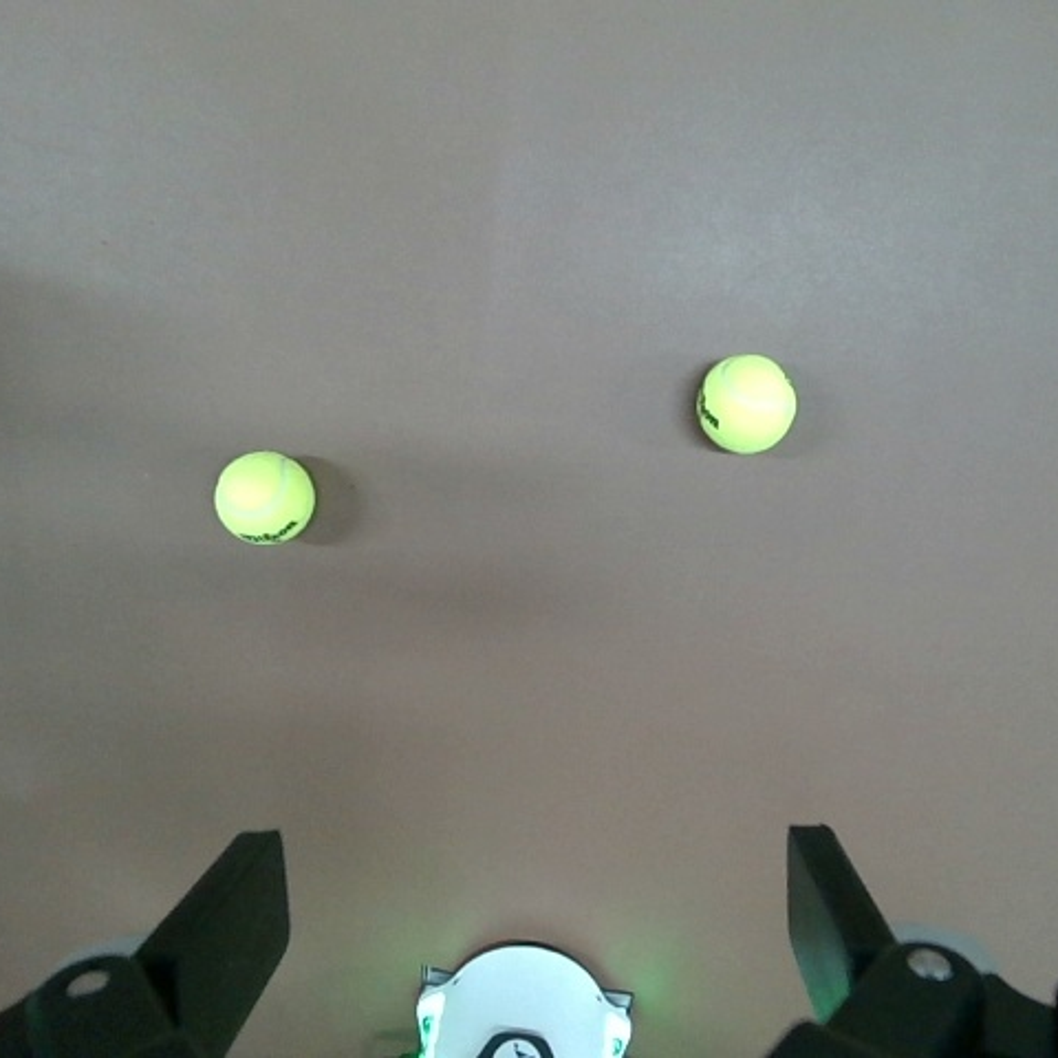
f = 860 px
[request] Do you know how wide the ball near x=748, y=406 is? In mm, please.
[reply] 67 mm.
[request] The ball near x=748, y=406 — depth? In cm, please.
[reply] 57.8 cm.
